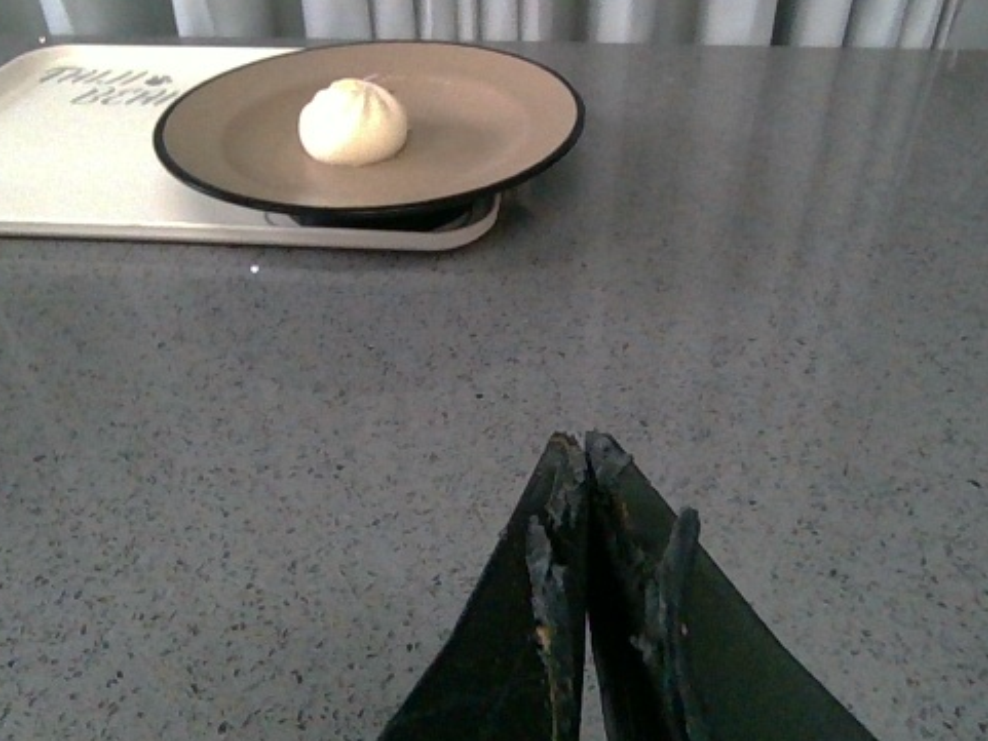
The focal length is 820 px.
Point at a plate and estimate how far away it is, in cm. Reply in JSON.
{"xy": [491, 115], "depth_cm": 47.7}
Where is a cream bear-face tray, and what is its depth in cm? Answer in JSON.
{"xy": [40, 148], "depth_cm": 51.0}
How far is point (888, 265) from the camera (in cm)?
40.3
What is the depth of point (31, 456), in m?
0.297
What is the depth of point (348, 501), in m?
0.279
